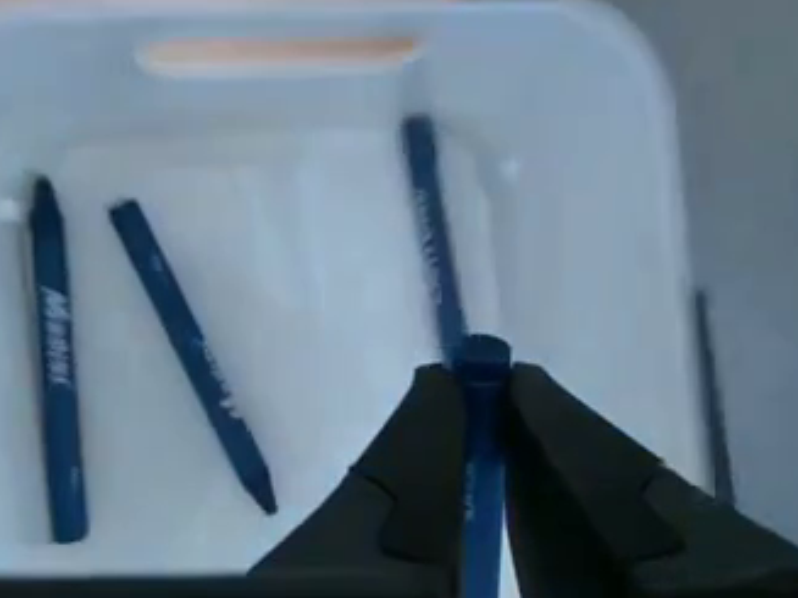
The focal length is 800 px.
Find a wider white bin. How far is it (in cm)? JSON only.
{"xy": [252, 154], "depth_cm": 21.0}
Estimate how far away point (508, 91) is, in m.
0.18
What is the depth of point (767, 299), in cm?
126.3
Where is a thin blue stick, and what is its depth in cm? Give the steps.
Position in the image: (145, 255)
Opposite edges: (120, 202), (272, 514)
Apparent size = sqrt((272 - 120)^2 + (514 - 202)^2) = 347 px
Actual size ≈ 8.9 cm
Depth = focal length * actual size / apparent size = 800 * 8.9 / 347 = 20.5 cm
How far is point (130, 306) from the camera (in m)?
0.20
